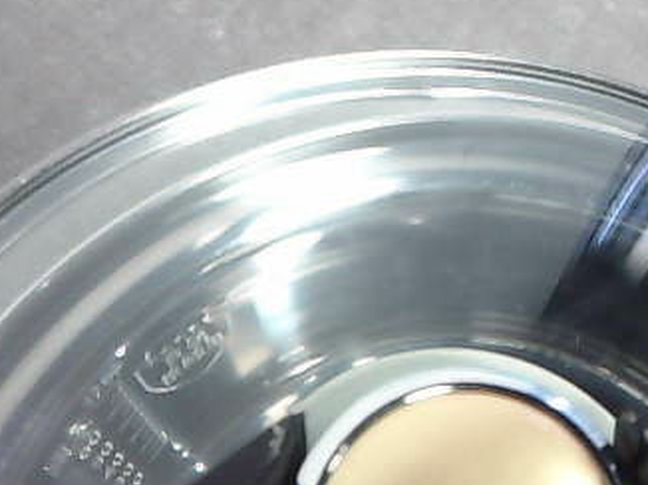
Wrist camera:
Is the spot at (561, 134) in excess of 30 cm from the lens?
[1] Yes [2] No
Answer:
[2] No
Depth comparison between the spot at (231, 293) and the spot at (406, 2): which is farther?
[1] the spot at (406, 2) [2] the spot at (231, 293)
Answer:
[1] the spot at (406, 2)
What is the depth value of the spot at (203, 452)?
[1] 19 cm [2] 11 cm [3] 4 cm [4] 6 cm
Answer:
[1] 19 cm
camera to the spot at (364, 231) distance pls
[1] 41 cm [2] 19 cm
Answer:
[2] 19 cm
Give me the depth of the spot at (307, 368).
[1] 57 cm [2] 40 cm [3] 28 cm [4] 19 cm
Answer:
[4] 19 cm
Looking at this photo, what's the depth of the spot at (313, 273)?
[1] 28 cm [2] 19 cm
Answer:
[2] 19 cm
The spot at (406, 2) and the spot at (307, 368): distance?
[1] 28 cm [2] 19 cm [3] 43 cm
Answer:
[1] 28 cm
